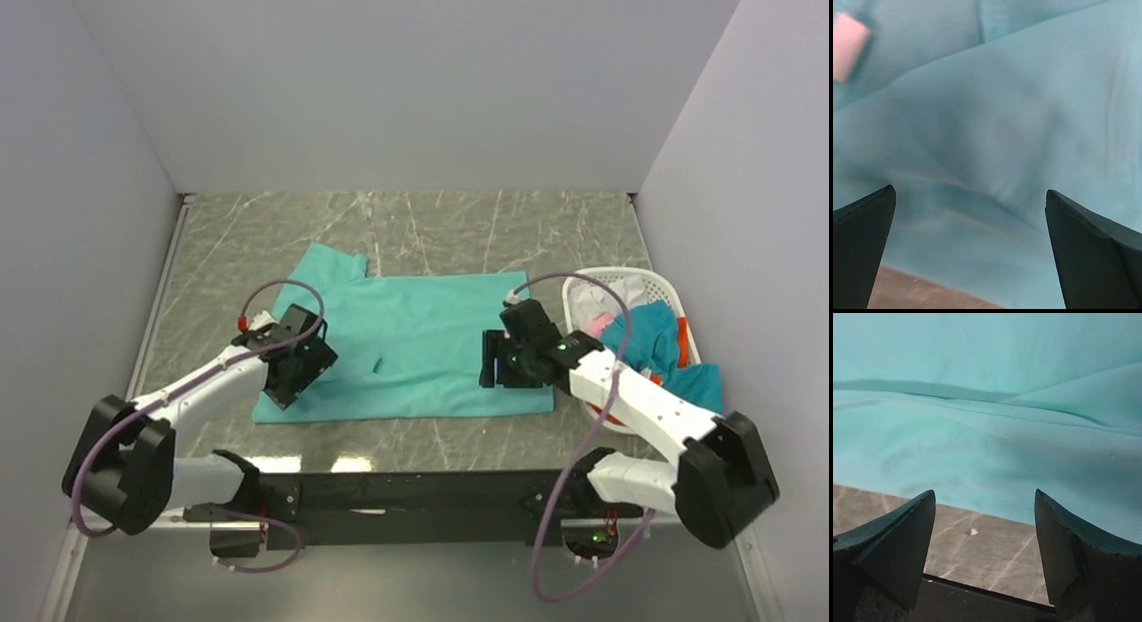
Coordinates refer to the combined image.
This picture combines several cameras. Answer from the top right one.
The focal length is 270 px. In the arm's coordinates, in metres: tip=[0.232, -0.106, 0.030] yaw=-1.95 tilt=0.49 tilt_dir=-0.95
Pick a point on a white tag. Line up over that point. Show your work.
White tag: pixel (842, 46)
Going straight down, the gripper lands at: (961, 176)
Error right in the image ~ -0.053 m
Error up in the image ~ 0.077 m
Image right, in the arm's axes = (cos(yaw), sin(yaw)) = (cos(-1.95), sin(-1.95)) = (-0.370, -0.929)
Image up, in the arm's axes = (-sin(yaw), cos(yaw)) = (0.929, -0.370)
Move = error right * image right + error up * image up = -0.053 * (-0.370, -0.929) + 0.077 * (0.929, -0.370) = (0.091, 0.021) m
New position = tip + move = (0.232, -0.106) + (0.091, 0.021) = (0.323, -0.085) m
Distance to move = sqrt(0.091**2 + 0.021**2) = 0.093 m
Lined up before the move (within 0.02 m)? 0.093 >= 0.02, so no
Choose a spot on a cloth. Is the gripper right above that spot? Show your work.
Cloth: pixel (1021, 121)
Going straight down, the gripper lands at: (961, 176)
Error right in the image ~ 0.038 m
Error up in the image ~ 0.034 m
Image right, in the arm's axes = (cos(yaw), sin(yaw)) = (cos(-1.95), sin(-1.95)) = (-0.370, -0.929)
Image up, in the arm's axes = (-sin(yaw), cos(yaw)) = (0.929, -0.370)
Move = error right * image right + error up * image up = 0.038 * (-0.370, -0.929) + 0.034 * (0.929, -0.370) = (0.018, -0.048) m
New position = tip + move = (0.232, -0.106) + (0.018, -0.048) = (0.250, -0.154) m
Distance to move = sqrt(0.018**2 + (-0.048)**2) = 0.051 m
Lined up (within 0.02 m)? 0.051 >= 0.02, so no
